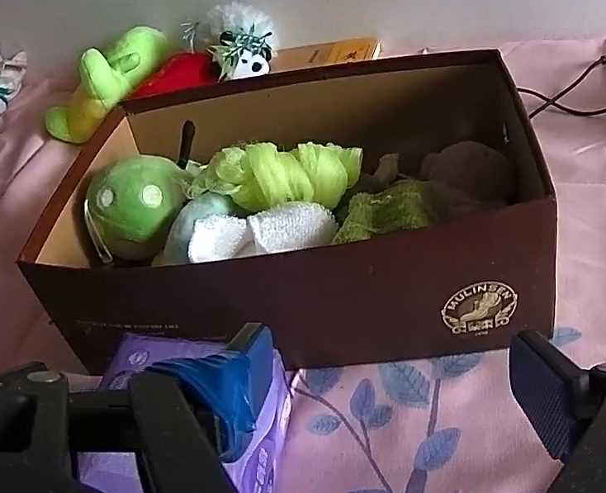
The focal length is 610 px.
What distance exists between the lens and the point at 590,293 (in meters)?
0.381

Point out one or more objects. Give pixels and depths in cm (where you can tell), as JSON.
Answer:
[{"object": "purple soft pack", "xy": [265, 462]}, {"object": "brown cardboard box", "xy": [315, 302], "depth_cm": 33.8}]

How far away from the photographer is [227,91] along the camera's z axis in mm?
497

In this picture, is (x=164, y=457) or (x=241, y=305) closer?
(x=164, y=457)

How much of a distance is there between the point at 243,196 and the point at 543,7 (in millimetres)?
477

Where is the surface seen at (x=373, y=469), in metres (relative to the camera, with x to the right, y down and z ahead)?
(0.036, 0.125, 0.328)

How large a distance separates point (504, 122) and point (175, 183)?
0.256m

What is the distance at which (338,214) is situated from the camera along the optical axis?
44.6 centimetres

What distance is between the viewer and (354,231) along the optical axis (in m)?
0.360

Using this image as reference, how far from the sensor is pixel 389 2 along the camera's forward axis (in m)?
0.710

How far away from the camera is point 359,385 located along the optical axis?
37.5 centimetres

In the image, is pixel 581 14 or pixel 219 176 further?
pixel 581 14

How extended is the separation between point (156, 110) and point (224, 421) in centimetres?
45.3

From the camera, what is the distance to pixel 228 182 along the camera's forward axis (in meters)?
0.420

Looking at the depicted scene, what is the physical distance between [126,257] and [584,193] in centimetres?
36.0

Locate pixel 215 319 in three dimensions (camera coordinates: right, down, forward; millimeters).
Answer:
(-51, 42, 352)

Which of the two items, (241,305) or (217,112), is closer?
(241,305)

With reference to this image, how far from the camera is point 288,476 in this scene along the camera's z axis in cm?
33.7
